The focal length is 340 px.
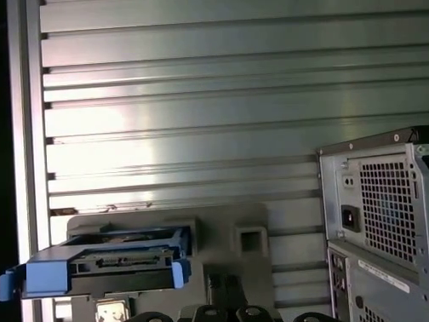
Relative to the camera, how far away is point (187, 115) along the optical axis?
1.237 feet

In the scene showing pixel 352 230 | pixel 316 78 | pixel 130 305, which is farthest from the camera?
pixel 316 78

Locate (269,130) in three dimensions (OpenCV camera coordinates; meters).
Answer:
(0.062, -0.034, 0.381)

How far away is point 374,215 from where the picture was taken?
296mm

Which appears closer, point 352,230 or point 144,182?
point 352,230

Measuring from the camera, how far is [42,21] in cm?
37.2

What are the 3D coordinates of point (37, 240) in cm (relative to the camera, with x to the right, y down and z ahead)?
(-19.6, 8.8, 36.5)

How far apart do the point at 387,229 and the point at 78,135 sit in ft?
1.044

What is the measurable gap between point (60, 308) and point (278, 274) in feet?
0.791

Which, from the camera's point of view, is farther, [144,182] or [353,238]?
[144,182]

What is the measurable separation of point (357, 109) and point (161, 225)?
25.6cm

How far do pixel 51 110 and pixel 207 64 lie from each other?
182 millimetres

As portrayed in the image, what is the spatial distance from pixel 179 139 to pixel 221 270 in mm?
151

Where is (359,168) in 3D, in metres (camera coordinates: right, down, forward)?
(0.134, 0.007, 0.315)

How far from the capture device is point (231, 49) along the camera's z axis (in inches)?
15.07

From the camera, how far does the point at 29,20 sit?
14.58 inches

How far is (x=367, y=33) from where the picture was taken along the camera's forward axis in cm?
39.2

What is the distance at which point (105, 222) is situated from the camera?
35.9 centimetres

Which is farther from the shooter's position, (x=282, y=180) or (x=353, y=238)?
(x=282, y=180)

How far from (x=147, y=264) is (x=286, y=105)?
246 millimetres

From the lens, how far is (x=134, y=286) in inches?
8.41

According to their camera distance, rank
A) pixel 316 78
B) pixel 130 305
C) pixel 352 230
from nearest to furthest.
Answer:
1. pixel 352 230
2. pixel 130 305
3. pixel 316 78

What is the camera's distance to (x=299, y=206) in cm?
37.9
